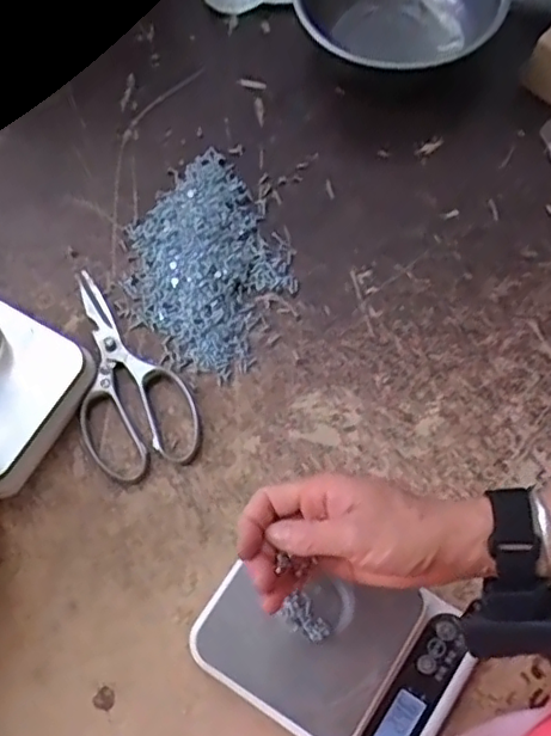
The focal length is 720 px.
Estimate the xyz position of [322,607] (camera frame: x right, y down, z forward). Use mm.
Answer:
(35, 178, 520)

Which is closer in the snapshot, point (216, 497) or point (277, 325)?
point (216, 497)

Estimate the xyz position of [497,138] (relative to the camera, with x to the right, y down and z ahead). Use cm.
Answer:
(21.9, -22.5, 75.0)

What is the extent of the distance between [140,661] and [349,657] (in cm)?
16.5

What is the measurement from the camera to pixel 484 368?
2.131 feet

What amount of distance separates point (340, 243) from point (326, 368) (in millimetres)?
137

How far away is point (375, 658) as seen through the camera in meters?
0.513

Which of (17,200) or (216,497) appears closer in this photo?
(216,497)

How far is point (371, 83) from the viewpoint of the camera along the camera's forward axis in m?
0.761

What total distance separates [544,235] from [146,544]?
1.541 feet

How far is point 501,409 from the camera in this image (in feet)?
2.076

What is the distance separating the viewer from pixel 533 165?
0.748m

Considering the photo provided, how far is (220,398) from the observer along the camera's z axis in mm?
630

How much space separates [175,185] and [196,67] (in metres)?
0.155

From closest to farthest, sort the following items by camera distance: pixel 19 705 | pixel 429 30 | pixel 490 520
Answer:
pixel 490 520 → pixel 19 705 → pixel 429 30

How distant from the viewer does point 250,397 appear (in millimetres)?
632

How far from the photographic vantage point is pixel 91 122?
758mm

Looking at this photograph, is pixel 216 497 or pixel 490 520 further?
pixel 216 497

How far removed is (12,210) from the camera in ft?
2.341

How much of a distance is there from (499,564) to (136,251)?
440 mm

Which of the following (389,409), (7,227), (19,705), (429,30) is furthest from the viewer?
(429,30)

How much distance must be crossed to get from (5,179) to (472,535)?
0.568 m

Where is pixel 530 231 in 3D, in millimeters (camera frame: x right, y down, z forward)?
(240, -127, 707)
